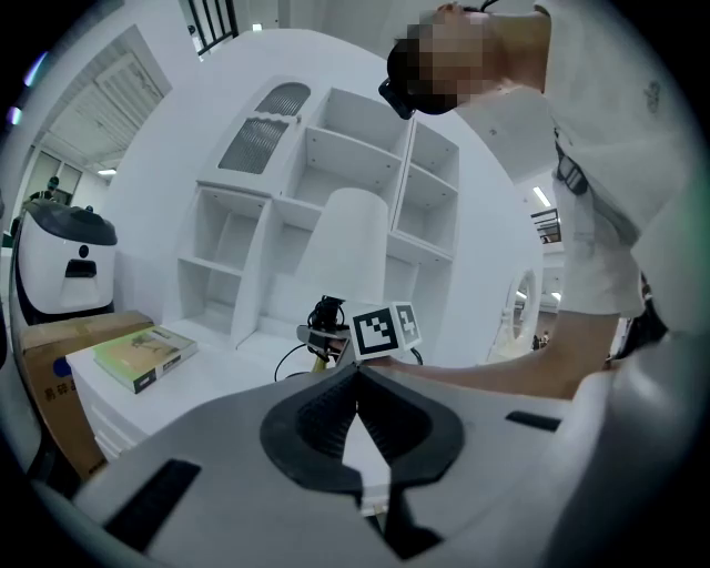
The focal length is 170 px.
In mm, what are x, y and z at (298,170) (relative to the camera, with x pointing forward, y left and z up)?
(630, 237, 487)

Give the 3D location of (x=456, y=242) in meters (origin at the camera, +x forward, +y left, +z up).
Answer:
(0.629, -0.431, 0.168)

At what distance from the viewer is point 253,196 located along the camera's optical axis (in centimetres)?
46.2

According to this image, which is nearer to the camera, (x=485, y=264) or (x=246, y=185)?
(x=246, y=185)

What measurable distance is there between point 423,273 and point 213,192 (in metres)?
0.963

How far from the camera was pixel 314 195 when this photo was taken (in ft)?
2.438

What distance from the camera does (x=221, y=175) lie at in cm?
42.1

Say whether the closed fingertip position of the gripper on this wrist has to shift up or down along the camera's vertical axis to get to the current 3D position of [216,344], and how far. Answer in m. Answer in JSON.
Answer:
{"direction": "down", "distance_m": 0.152}

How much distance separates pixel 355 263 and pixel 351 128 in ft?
3.211

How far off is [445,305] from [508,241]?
1156 mm

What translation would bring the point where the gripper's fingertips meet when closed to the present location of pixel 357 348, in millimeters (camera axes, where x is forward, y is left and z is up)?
(100, 3, -34)

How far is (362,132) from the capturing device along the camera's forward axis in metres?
0.761

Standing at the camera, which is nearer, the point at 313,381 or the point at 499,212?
the point at 313,381

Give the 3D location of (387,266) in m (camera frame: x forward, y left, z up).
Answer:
(0.831, -0.172, 0.078)

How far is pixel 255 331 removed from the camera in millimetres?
663

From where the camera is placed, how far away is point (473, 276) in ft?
3.232

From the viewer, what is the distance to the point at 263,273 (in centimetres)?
61.4

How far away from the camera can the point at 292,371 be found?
47.0 centimetres

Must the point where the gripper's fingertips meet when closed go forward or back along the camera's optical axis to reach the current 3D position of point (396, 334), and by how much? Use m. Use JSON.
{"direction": "forward", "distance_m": 0.087}

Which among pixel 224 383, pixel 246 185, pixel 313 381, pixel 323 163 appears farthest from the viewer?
pixel 323 163

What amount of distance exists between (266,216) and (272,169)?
165 mm

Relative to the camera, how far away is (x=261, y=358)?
1.559 feet

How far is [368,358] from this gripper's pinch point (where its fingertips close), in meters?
0.105

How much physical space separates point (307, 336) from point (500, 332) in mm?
1523

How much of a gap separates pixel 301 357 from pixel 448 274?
0.668 metres

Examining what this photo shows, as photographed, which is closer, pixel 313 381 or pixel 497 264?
pixel 313 381

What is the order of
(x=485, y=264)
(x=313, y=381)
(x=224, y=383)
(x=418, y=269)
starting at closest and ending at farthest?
1. (x=313, y=381)
2. (x=224, y=383)
3. (x=418, y=269)
4. (x=485, y=264)
